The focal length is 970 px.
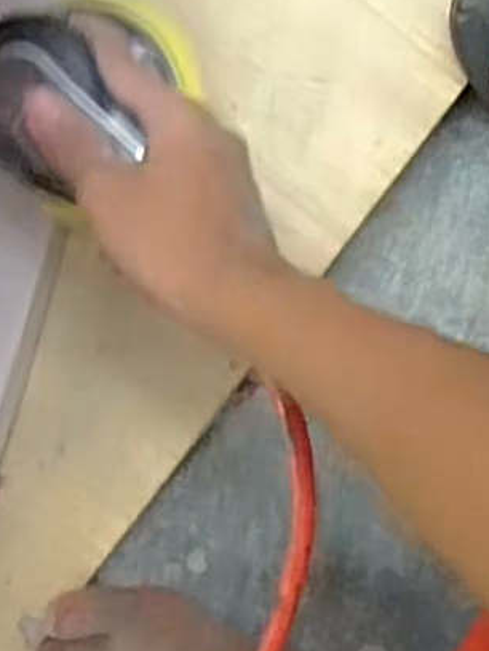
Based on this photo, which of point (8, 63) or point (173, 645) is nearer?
point (8, 63)

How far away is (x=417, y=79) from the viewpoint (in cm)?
52.4

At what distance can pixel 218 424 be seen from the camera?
0.616 metres

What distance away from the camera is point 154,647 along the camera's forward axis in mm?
611

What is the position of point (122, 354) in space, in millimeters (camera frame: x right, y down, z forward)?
(-68, 17, 564)

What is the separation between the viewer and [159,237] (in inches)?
15.83

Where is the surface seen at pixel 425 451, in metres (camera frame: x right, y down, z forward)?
(0.064, 0.045, 0.338)

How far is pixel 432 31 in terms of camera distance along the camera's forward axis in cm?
52.3

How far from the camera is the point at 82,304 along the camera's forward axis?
57.3cm

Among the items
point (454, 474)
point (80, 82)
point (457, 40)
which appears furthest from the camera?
point (457, 40)

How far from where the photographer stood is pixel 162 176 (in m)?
0.411

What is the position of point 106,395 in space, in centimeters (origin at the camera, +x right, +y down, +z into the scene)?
(-7.9, 4.1, 57.6)

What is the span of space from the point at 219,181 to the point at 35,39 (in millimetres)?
118

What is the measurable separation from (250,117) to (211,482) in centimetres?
22.8

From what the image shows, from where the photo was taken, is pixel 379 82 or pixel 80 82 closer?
pixel 80 82

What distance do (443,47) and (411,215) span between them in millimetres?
101

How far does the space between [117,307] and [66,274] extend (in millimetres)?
40

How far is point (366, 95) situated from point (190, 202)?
173mm

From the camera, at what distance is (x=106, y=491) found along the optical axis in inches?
23.25

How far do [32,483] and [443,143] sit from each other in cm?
32.1

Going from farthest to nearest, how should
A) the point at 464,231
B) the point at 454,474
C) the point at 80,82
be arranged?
the point at 464,231, the point at 80,82, the point at 454,474

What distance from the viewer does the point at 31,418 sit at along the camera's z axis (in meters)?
0.598

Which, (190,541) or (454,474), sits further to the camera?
(190,541)
